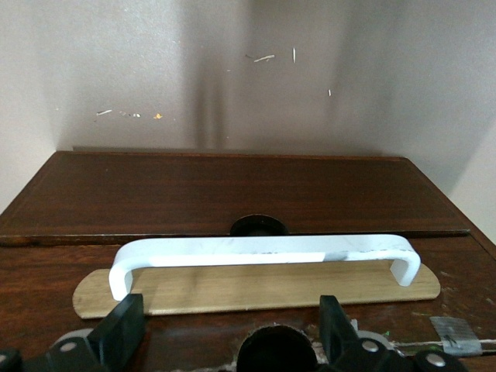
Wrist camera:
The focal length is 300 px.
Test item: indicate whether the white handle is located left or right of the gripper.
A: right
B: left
B

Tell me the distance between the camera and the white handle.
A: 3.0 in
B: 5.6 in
B

